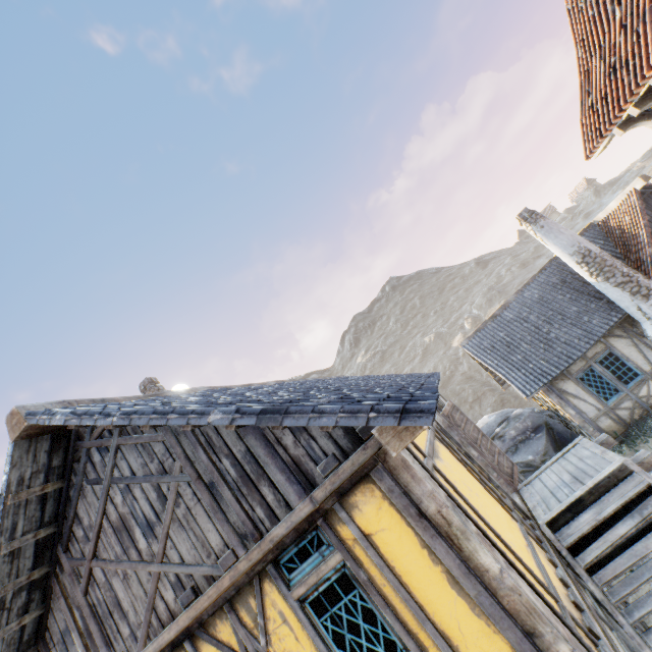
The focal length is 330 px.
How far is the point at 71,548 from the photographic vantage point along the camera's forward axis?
4172 mm

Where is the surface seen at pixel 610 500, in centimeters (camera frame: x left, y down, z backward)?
(-447, 274, -511)

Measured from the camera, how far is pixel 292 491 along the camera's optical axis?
3264 millimetres

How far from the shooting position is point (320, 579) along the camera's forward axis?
3.34 metres

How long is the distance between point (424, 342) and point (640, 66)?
72.8m

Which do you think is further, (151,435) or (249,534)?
(151,435)

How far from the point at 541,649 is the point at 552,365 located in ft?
38.3

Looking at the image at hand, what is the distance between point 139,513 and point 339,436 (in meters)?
2.72

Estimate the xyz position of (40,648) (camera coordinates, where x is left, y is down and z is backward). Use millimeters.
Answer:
(3599, 4061, -4105)

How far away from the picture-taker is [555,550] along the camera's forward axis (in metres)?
5.09

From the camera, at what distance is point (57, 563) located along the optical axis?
4223 millimetres

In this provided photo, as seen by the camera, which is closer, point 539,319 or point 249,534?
point 249,534

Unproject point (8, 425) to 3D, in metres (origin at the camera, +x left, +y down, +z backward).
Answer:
(3.69, 1.16, -3.79)

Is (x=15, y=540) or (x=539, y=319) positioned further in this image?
(x=539, y=319)

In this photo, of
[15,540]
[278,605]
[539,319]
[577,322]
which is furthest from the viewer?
[539,319]

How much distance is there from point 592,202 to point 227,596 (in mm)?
90726

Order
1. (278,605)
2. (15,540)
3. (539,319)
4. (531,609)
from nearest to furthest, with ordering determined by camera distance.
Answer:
1. (531,609)
2. (278,605)
3. (15,540)
4. (539,319)

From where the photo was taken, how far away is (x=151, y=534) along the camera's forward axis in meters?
3.80

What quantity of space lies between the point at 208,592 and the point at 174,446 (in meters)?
1.53

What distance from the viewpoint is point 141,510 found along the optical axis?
389 centimetres

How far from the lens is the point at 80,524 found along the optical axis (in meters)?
4.17

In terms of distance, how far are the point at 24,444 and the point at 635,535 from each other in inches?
343

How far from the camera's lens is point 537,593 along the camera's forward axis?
301 centimetres
